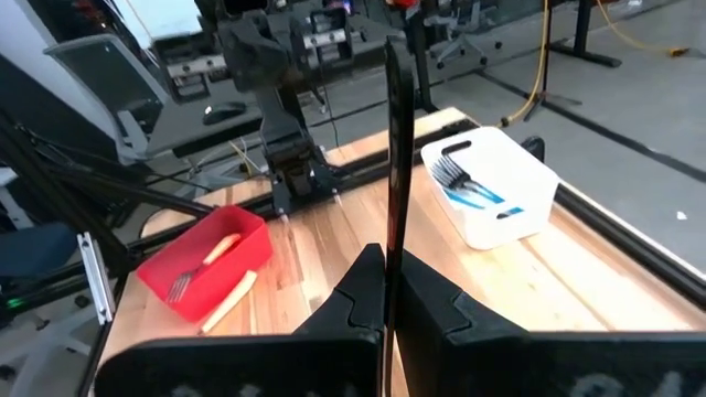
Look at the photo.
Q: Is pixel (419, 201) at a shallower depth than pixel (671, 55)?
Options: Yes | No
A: Yes
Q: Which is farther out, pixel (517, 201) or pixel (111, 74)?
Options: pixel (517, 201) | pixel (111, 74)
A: pixel (111, 74)
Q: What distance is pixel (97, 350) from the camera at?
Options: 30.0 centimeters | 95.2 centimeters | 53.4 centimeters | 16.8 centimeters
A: 53.4 centimeters
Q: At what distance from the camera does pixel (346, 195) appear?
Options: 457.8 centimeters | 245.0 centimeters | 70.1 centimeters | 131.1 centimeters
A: 70.1 centimeters
